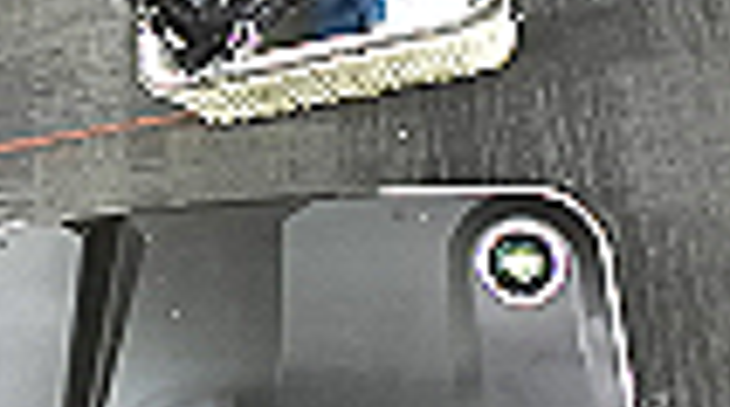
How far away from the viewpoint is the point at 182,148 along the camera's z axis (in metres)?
0.79

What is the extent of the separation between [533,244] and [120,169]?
0.61 meters

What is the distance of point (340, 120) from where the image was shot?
2.432ft

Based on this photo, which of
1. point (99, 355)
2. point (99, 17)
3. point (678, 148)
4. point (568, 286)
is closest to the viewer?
point (568, 286)

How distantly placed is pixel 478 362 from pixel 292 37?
352mm

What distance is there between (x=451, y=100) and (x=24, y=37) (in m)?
0.66

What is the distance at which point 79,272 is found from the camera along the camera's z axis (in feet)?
1.67

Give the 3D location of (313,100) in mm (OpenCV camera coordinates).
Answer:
(-62, -123, 705)

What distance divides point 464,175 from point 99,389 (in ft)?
1.43

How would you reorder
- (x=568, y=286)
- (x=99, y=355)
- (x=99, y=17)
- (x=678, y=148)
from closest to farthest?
(x=568, y=286)
(x=99, y=355)
(x=678, y=148)
(x=99, y=17)

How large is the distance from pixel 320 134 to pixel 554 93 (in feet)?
0.91

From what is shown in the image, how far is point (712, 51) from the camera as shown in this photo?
646mm

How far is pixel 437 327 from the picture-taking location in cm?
41.4

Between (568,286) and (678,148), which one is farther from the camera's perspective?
(678,148)

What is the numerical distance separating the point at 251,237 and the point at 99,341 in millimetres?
158

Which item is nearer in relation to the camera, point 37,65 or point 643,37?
point 643,37

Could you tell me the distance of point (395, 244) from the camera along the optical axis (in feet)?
1.42

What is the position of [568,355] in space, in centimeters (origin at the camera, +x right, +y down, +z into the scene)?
(12.5, 9.3, 39.1)

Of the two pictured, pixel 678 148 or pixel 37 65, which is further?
pixel 37 65

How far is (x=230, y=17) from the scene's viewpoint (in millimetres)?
545

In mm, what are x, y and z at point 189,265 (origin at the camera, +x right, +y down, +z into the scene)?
(-155, 54, 522)

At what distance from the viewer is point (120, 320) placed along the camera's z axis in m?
0.52

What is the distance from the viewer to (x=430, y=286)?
420 millimetres
